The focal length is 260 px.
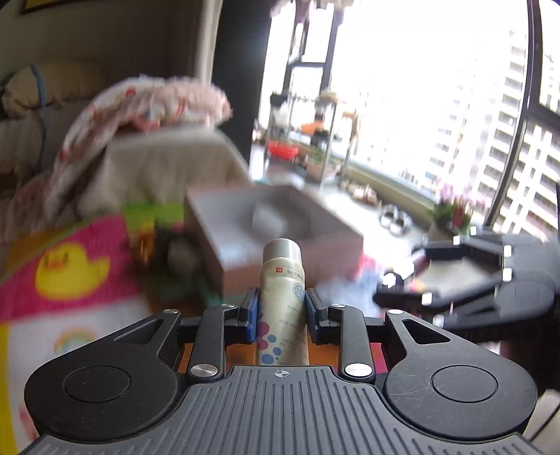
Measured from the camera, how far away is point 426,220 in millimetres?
1795

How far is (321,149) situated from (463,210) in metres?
1.469

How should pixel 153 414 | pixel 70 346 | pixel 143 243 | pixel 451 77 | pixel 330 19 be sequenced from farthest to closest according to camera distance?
pixel 330 19
pixel 451 77
pixel 143 243
pixel 70 346
pixel 153 414

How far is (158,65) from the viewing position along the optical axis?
0.853 meters

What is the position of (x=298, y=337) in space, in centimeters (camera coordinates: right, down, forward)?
(0.8, 5.1, 11.7)

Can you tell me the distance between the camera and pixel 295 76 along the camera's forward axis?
277.5 centimetres

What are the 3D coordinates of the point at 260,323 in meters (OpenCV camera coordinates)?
(-0.010, 0.044, 0.120)

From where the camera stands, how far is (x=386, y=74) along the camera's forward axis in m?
2.004

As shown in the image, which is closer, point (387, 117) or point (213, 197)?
point (213, 197)

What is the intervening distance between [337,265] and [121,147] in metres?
0.405

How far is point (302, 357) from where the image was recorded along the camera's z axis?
0.373 feet

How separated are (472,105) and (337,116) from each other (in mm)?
1195

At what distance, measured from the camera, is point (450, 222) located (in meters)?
1.423

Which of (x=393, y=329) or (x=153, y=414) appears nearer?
(x=153, y=414)

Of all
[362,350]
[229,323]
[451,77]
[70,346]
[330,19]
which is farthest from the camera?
[330,19]

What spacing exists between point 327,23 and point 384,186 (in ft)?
6.071

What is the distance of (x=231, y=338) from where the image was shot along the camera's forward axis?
96 mm

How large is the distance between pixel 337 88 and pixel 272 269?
8.915 feet

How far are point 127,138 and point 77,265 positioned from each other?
254mm

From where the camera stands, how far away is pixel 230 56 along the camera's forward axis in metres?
0.849

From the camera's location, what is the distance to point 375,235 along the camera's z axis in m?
1.648

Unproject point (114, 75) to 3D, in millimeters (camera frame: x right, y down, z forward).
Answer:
(-653, -612, 740)

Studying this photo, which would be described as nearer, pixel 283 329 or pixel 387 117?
pixel 283 329
